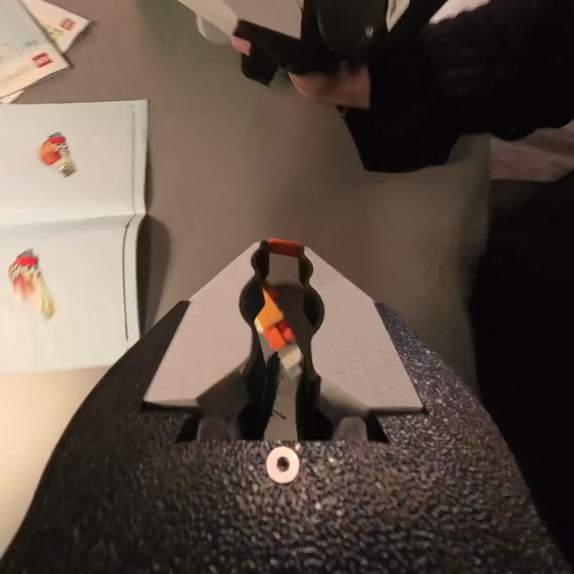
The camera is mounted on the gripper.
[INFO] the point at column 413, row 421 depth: 6 centimeters
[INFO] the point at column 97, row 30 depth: 28 centimeters
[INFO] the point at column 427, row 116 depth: 23 centimeters
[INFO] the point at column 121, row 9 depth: 29 centimeters
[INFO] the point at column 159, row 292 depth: 22 centimeters
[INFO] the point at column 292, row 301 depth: 22 centimeters
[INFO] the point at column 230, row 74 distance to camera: 28 centimeters
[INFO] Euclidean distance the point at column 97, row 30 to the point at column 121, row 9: 4 centimeters
